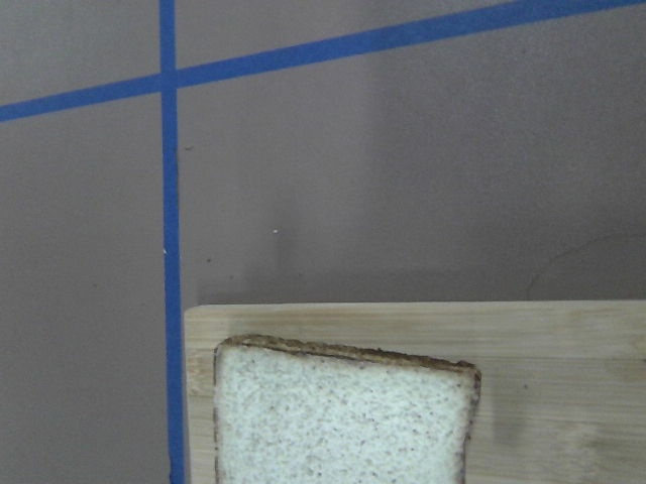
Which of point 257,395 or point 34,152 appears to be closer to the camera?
point 257,395

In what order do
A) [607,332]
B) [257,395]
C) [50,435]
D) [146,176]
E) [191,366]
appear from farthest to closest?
[50,435], [146,176], [191,366], [257,395], [607,332]

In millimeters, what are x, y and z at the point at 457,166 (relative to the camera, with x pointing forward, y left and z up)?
(198, -57, 31)

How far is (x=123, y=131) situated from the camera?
26.0 cm

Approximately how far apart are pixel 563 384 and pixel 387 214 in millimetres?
96

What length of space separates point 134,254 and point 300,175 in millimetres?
107

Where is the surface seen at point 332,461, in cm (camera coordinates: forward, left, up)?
(18.1, -0.3, -8.6)

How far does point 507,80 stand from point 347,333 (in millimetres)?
124

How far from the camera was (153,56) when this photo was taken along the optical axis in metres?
0.253

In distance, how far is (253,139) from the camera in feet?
0.761

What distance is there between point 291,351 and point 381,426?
0.045m

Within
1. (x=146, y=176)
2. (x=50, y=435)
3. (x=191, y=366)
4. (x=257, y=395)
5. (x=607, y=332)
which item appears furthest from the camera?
(x=50, y=435)

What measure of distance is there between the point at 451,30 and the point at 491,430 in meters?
0.163

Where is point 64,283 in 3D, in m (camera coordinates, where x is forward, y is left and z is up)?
(0.277, 0.154, -0.026)

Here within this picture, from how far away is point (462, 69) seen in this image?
19.7cm

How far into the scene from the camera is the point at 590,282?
0.180 metres

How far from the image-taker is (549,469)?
0.557ft

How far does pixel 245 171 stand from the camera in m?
0.234

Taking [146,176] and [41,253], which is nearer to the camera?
[146,176]

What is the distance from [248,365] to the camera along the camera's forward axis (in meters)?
0.193

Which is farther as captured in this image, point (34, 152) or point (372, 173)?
point (34, 152)

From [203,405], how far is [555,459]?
0.150 metres

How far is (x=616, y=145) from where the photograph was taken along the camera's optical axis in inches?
6.99
